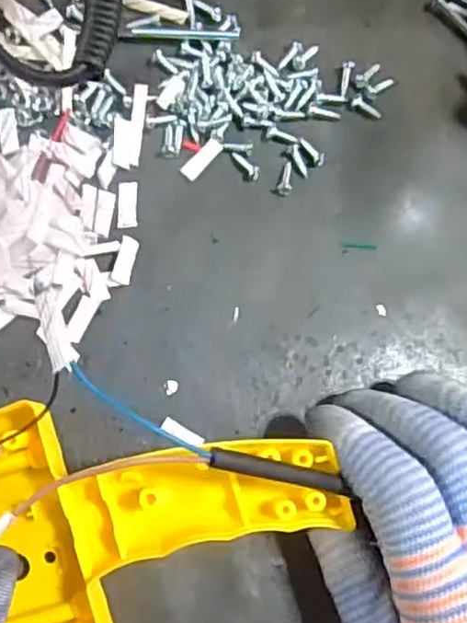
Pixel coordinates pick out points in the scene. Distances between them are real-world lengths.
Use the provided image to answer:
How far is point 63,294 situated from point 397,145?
15.4 centimetres

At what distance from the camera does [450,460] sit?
0.21 metres

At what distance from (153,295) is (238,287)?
0.116ft

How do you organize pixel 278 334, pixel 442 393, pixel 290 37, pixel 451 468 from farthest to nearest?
pixel 290 37 → pixel 278 334 → pixel 442 393 → pixel 451 468

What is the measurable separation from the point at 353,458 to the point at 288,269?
9.0 cm

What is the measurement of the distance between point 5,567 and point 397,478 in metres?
0.12

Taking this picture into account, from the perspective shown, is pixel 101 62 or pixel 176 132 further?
pixel 176 132

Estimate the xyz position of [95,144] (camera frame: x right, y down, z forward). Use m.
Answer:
(-0.056, -0.064, 0.267)

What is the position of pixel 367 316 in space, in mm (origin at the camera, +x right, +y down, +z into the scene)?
(55, 3, 274)

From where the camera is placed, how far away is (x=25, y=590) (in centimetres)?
22.6

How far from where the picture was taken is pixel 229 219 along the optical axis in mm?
275

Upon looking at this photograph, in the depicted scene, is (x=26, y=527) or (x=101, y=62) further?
(x=26, y=527)

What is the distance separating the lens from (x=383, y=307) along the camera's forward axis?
275 millimetres

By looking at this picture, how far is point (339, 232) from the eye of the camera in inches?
11.06

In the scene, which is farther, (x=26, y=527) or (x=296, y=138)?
(x=296, y=138)

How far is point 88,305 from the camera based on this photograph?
25.5 cm

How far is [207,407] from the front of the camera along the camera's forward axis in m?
0.26

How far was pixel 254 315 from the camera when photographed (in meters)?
0.27

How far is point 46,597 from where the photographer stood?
0.742 feet

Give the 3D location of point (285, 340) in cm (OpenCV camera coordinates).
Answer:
(2.1, 1.3, 26.8)

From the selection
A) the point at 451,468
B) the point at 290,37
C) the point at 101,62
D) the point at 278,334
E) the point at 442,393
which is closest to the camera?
the point at 101,62

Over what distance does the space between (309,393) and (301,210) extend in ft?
0.25

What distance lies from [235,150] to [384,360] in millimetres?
106
